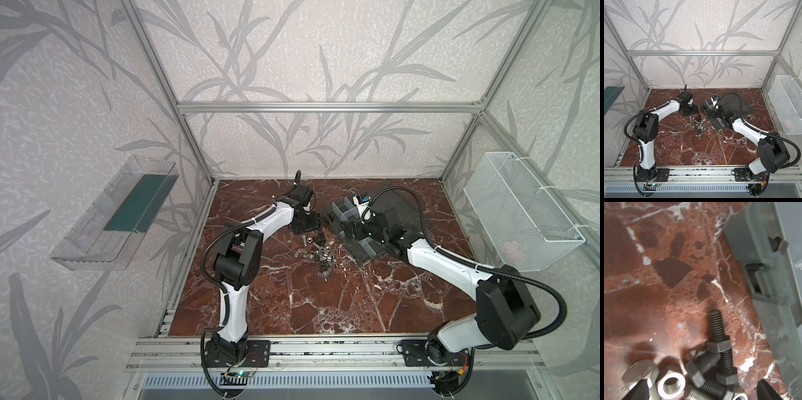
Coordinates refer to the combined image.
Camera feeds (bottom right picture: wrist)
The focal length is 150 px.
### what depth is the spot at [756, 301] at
0.145 m

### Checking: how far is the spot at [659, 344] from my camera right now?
0.132 m

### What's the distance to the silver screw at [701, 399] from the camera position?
0.142 m

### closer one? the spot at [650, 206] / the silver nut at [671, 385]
The spot at [650, 206]

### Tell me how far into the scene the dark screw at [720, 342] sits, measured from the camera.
0.130 m

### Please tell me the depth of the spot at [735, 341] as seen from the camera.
0.162 m

